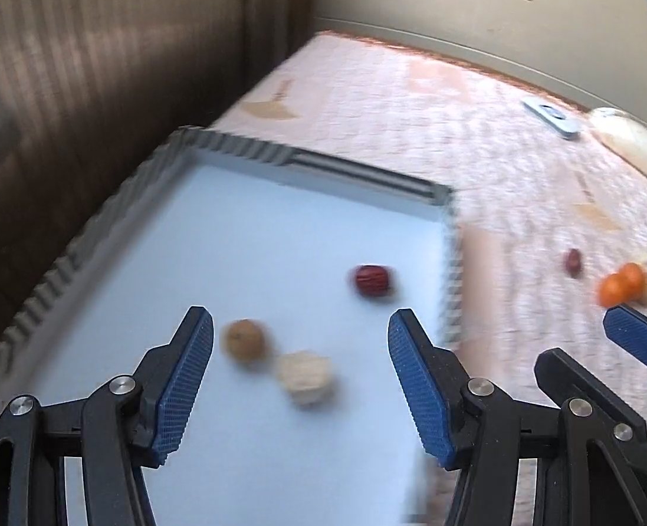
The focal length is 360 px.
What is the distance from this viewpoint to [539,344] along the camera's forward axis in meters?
0.22

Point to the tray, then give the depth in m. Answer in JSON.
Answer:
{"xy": [245, 151], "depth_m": 0.275}

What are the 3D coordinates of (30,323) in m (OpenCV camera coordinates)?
(-0.167, 0.040, 0.157)

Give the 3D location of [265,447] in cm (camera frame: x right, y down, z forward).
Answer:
(-2.8, 9.5, 16.6)

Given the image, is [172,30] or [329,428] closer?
[329,428]

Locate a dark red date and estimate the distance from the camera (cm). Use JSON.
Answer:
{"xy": [373, 280], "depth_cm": 21.8}

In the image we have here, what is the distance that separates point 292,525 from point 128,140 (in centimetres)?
41.7

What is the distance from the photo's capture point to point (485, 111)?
17.08 inches

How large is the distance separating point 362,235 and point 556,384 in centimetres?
17.9

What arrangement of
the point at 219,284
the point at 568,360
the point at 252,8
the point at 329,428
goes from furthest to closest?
1. the point at 252,8
2. the point at 219,284
3. the point at 329,428
4. the point at 568,360

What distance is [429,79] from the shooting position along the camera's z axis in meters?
0.48

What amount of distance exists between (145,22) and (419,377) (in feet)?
1.44

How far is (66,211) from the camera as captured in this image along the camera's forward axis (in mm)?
302

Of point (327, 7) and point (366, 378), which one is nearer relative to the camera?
point (366, 378)

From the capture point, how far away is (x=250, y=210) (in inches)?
10.49

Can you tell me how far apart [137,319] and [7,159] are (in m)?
0.19

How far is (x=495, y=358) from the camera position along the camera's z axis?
0.691 ft

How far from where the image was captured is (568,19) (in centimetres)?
53.3

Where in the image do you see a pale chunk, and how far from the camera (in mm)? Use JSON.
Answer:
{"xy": [305, 376], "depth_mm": 173}

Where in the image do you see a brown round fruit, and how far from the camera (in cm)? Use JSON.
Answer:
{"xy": [248, 341], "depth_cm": 18.1}

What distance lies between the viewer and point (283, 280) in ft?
0.76
